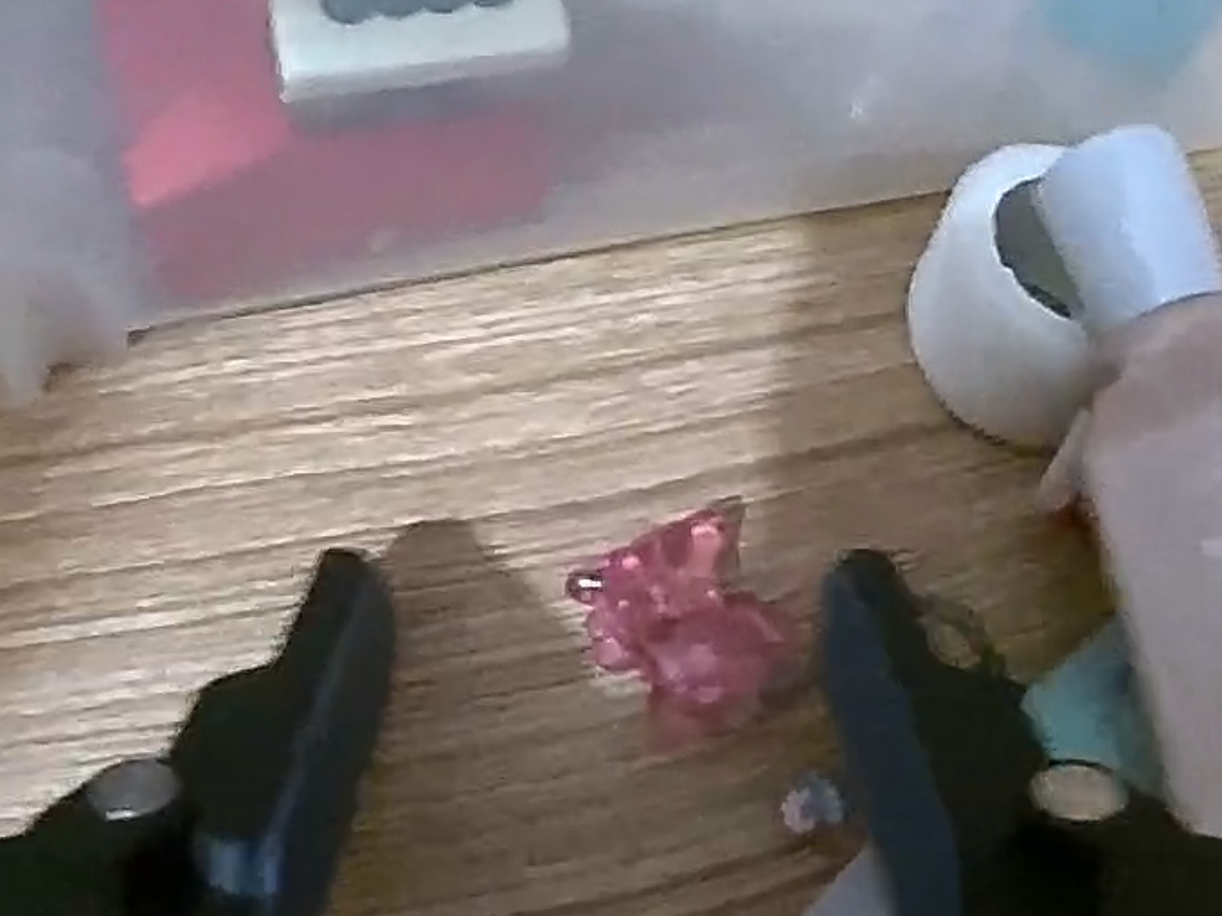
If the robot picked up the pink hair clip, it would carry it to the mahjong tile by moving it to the left in the frame.
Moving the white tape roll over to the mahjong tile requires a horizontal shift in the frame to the left.
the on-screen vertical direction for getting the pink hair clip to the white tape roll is up
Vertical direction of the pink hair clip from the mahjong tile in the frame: down
